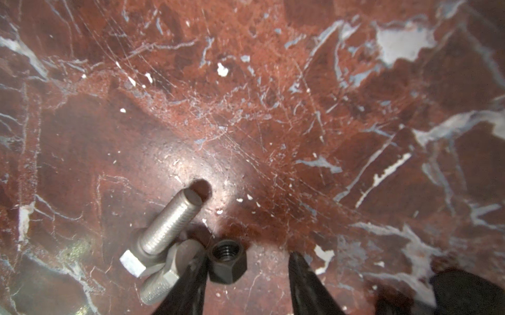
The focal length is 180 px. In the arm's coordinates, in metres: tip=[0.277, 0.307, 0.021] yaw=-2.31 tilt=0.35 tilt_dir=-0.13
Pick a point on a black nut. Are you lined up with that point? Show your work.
Black nut: at (226, 263)
Spot straight below the gripper: (248, 259)
Gap right in the picture ≈ -0.008 m
Gap up in the picture ≈ 0.005 m, after correcting for the viewing angle (in raw pixels, the point is below the landing spot)
Picture right, in the arm's axes = (cos(yaw), sin(yaw)) = (cos(-2.31), sin(-2.31)) = (-0.674, -0.739)
Picture up, in the arm's axes = (-sin(yaw), cos(yaw)) = (0.739, -0.674)
Move = gap right × picture right + gap up × picture up = -0.008 × (-0.674, -0.739) + 0.005 × (0.739, -0.674) = (0.009, 0.003) m
Goal = tip + move = (0.277, 0.307) + (0.009, 0.003) = (0.286, 0.310) m
Length of the move = √(0.009² + 0.003²) = 0.009 m
Lined up (within 0.02 m)? 0.009 < 0.02, so yes
